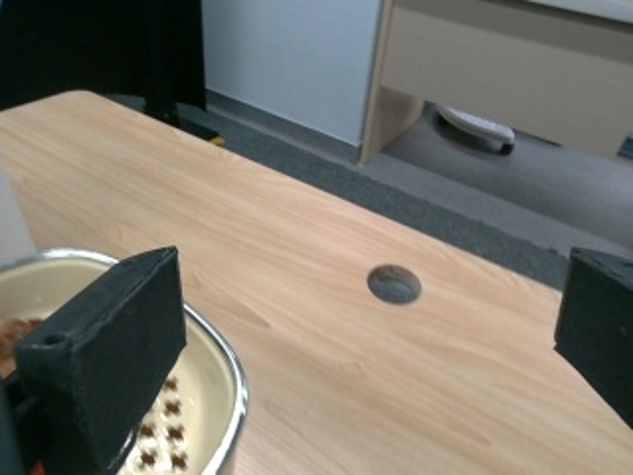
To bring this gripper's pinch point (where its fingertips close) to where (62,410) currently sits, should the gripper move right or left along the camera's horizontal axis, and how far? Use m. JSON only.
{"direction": "left", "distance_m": 0.048}

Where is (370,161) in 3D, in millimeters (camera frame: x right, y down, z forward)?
(216, -300, 1689)

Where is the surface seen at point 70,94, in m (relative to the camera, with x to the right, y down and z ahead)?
(-0.349, -0.204, 0.620)

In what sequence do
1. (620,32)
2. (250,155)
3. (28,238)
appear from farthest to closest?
(250,155)
(620,32)
(28,238)

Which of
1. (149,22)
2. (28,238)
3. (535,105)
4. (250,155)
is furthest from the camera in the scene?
(250,155)

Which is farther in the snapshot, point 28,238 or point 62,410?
point 28,238

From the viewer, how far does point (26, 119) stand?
557 millimetres

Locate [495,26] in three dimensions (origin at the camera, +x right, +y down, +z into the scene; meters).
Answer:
(0.505, -0.594, 1.184)

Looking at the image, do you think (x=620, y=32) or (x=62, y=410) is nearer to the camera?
(x=62, y=410)

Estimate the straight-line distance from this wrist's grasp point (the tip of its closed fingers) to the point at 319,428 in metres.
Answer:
0.205

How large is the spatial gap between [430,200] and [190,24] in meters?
1.044

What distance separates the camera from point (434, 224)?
141.5 centimetres

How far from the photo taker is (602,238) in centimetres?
142.4

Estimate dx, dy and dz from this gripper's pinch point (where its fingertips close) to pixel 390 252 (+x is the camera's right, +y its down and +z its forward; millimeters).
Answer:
(59, 8, 304)

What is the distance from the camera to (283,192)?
47.8 cm

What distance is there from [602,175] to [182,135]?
1.810 metres

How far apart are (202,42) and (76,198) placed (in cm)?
132.5

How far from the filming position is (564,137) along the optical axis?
1.238 metres

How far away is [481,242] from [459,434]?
3.837 feet

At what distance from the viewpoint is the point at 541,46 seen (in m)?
1.145

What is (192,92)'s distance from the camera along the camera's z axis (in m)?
1.671

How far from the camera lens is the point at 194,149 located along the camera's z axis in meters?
0.533

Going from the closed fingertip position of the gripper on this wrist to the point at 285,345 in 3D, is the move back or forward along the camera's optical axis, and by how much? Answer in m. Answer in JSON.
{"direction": "forward", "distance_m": 0.215}

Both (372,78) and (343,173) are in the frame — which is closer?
(372,78)

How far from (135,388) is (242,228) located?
1.173ft

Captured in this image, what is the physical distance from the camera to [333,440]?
27.4cm

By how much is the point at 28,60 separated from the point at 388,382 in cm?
162.5
